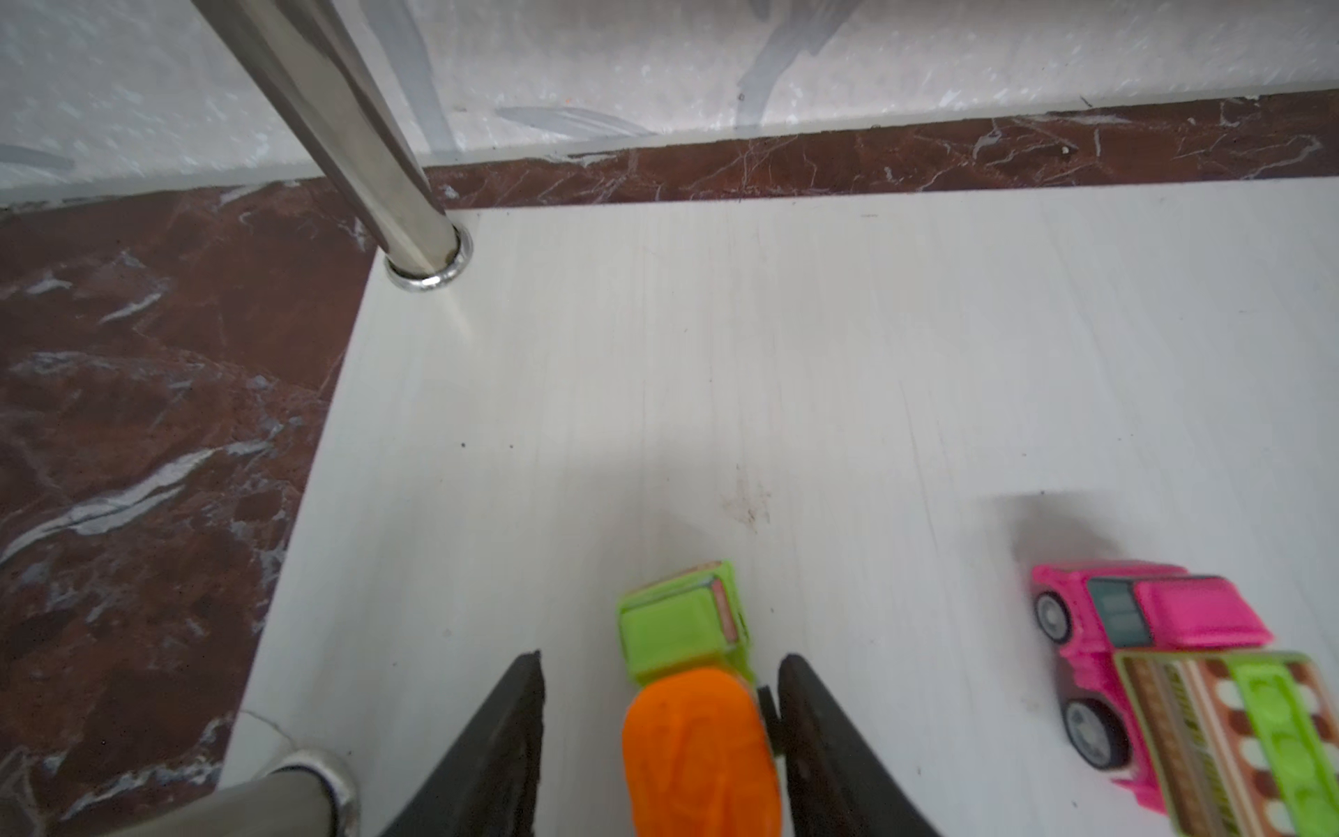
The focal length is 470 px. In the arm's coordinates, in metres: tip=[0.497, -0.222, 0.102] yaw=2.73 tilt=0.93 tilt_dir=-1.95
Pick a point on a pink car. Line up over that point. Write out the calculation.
Pink car: pixel (1104, 605)
Where the gripper would land: (663, 688)
Gap right in the picture ≈ 0.094 m
Gap up in the picture ≈ 0.014 m
Picture right, in the arm's axes = (cos(yaw), sin(yaw)) = (cos(2.73), sin(2.73)) = (-0.916, 0.400)
Picture up, in the arm's axes = (-sin(yaw), cos(yaw)) = (-0.400, -0.916)
Move = gap right * picture right + gap up * picture up = 0.094 * (-0.916, 0.400) + 0.014 * (-0.400, -0.916) = (-0.092, 0.025) m
Goal = tip + move = (0.497, -0.222) + (-0.092, 0.025) = (0.405, -0.197) m
Distance to move = sqrt((-0.092)^2 + 0.025^2) = 0.095 m
Lined up before moving (within 0.02 m)? 0.095 >= 0.02, so no
